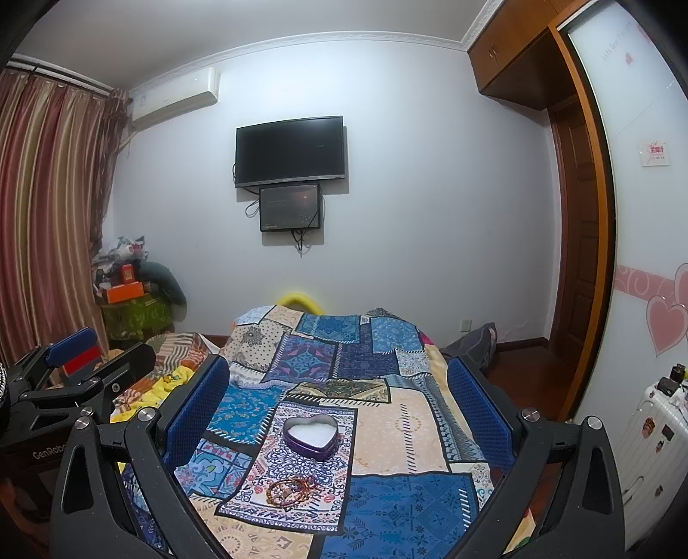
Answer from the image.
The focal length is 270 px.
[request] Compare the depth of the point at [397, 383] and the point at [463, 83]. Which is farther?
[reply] the point at [463, 83]
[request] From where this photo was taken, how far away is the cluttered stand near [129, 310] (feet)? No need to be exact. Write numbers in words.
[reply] five feet
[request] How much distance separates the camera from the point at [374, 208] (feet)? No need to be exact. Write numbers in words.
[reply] five feet
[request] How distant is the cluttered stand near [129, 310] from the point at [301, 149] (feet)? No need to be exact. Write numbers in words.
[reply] five feet
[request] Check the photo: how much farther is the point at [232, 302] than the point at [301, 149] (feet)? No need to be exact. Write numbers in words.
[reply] one foot
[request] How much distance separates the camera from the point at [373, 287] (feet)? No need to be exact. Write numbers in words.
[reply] six feet
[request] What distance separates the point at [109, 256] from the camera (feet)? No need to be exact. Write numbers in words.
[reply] five feet
